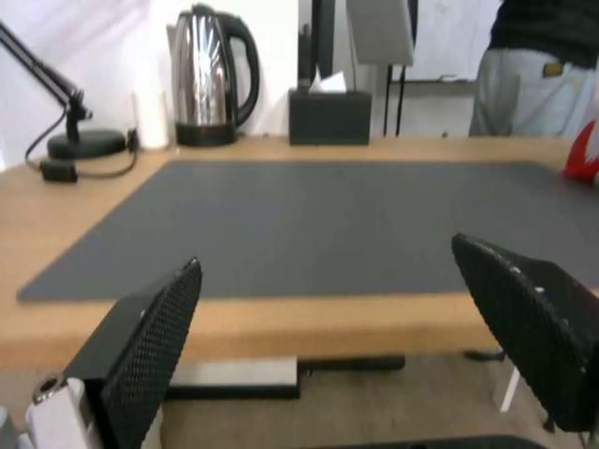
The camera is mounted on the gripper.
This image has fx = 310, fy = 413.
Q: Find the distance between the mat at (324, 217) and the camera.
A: Approx. 39.0 cm.
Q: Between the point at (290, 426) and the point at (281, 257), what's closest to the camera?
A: The point at (281, 257).
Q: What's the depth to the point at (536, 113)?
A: Approx. 95.5 cm.
